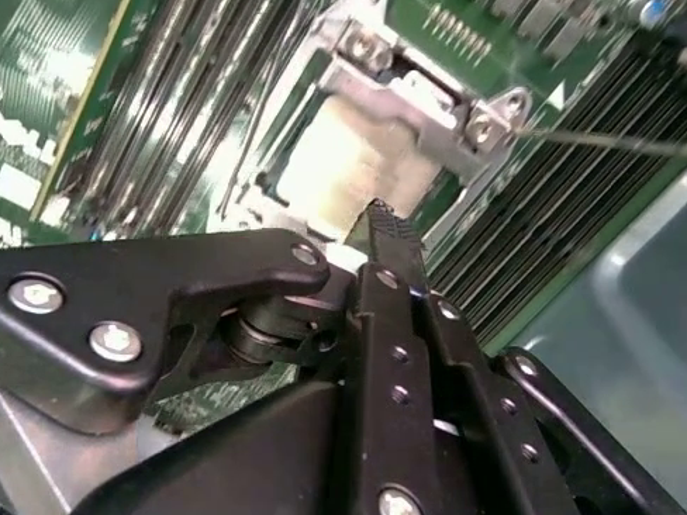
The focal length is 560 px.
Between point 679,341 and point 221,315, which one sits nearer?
point 221,315

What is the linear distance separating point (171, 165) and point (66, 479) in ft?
0.445

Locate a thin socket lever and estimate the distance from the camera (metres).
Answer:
(621,145), 0.183 metres

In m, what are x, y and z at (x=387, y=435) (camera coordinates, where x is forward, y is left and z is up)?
(0.072, -0.006, -0.023)

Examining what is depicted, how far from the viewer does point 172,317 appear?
0.084 meters

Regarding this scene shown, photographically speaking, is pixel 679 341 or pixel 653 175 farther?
pixel 653 175

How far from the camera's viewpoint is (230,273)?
9.5 cm

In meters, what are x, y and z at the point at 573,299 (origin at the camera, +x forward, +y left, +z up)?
(0.206, -0.085, -0.015)

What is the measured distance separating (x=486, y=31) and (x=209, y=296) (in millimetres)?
124

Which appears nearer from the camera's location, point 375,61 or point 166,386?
point 166,386

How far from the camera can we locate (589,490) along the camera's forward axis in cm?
10.0

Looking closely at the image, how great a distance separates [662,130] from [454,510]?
0.510 feet

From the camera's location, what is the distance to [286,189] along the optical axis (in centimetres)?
18.2

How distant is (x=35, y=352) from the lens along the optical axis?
0.063m

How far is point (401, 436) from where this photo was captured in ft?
0.238

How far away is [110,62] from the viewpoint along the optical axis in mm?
145

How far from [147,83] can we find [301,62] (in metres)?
0.047

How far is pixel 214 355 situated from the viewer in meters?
0.105
